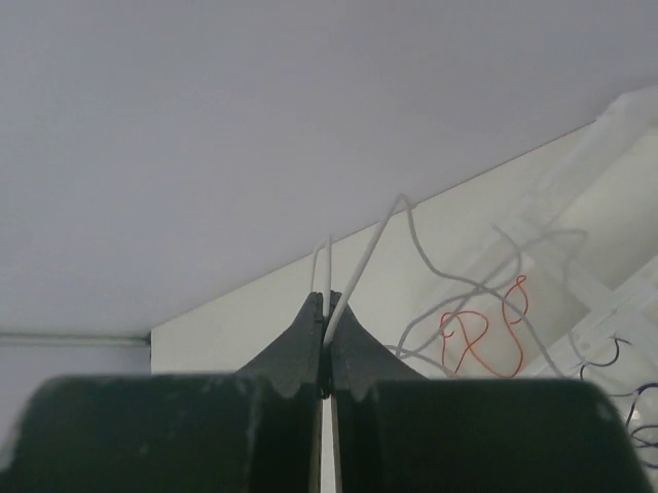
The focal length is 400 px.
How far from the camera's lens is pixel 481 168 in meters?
0.472

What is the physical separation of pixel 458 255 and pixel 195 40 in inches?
14.12

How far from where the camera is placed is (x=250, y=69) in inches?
11.26

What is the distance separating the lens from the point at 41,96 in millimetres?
279

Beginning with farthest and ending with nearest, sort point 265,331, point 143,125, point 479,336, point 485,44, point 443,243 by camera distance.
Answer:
point 265,331, point 443,243, point 479,336, point 143,125, point 485,44

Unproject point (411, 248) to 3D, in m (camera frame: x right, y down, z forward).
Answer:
(0.106, -0.005, 0.525)

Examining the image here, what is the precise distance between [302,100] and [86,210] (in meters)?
0.268

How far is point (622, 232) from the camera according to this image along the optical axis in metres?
0.381

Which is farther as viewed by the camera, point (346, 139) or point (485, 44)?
point (346, 139)

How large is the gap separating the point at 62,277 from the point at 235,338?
0.941ft

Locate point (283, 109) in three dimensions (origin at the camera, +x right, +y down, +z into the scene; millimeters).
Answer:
(-39, -117, 329)

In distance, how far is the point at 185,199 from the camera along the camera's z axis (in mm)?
434

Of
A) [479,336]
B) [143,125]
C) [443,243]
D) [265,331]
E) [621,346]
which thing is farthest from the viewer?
[265,331]

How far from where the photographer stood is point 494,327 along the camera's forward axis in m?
0.437

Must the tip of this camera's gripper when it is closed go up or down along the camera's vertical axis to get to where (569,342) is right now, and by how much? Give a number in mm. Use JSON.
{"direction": "down", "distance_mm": 57}

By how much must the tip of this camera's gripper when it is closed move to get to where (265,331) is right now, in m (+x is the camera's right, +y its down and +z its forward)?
(-0.107, 0.115, 0.523)

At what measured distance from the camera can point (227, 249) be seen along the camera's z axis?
22.60 inches

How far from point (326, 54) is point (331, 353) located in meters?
0.255

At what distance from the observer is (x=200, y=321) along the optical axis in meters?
0.796

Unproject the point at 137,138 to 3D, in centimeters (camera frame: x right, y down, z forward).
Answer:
(-16.1, -9.5, 33.3)

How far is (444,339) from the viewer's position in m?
0.463

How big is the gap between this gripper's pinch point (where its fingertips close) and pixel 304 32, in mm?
200

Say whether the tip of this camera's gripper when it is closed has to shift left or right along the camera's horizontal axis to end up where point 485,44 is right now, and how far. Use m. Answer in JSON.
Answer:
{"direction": "right", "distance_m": 0.118}

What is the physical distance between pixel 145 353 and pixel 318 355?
1003mm

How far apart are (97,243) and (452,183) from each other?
1.475 ft

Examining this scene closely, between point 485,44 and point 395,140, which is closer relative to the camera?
point 485,44
